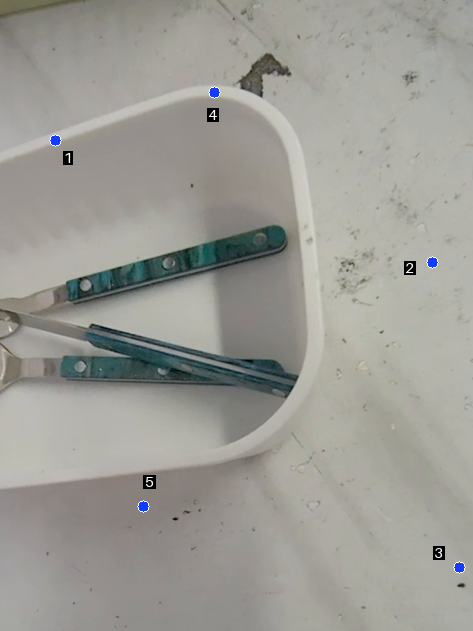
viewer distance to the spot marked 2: 29.3 centimeters.
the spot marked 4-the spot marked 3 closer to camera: The spot marked 3.
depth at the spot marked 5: 28.6 centimeters.
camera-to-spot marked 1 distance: 29.3 centimeters.
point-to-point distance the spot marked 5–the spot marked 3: 14.6 centimeters.
